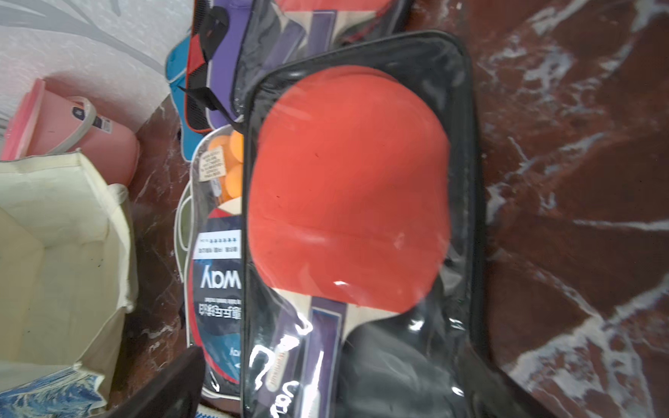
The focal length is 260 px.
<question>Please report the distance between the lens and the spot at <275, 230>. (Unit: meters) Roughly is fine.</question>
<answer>It's 0.19m away.</answer>
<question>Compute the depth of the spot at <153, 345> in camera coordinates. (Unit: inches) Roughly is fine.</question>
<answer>That's 16in.</answer>
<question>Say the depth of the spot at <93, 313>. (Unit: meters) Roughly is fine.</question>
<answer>Looks like 0.49m.</answer>
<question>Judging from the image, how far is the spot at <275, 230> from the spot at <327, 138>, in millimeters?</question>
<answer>75mm or so.</answer>
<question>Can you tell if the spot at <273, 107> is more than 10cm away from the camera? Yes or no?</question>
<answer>yes</answer>
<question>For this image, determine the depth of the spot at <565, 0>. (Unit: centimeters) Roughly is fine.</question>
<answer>Roughly 18cm from the viewpoint.</answer>
